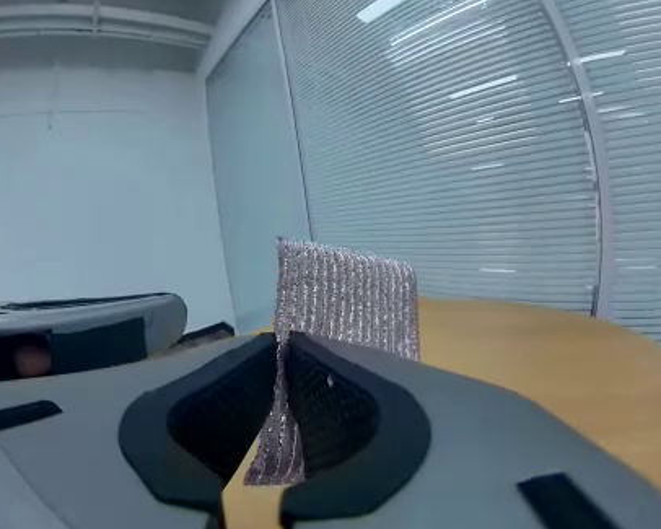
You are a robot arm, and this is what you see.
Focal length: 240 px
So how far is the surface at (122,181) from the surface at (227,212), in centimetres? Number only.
87.3
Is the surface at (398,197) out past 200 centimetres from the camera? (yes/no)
no
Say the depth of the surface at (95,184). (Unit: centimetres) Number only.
123.1
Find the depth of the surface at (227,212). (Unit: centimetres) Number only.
173.2
